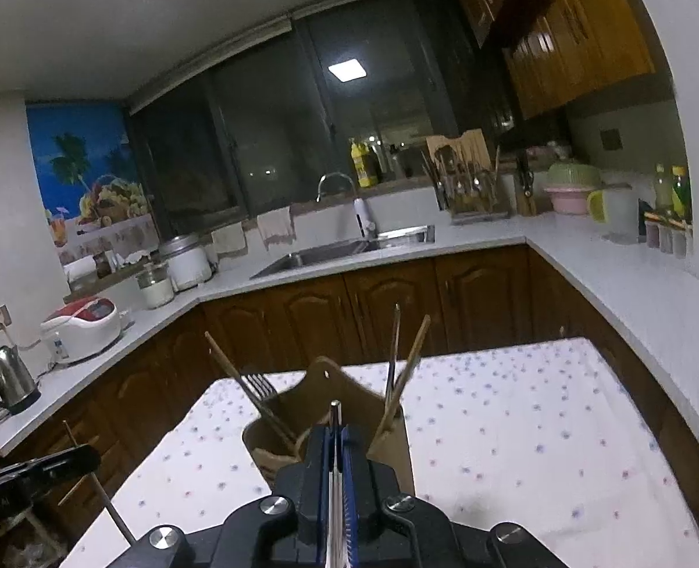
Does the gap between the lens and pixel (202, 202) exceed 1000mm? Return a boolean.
true
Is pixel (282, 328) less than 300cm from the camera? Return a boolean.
true
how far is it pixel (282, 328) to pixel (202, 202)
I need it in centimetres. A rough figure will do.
122cm
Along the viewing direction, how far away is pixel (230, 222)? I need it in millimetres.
2086mm
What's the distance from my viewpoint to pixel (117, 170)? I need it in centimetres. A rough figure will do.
193cm
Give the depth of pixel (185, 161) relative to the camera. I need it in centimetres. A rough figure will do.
215cm
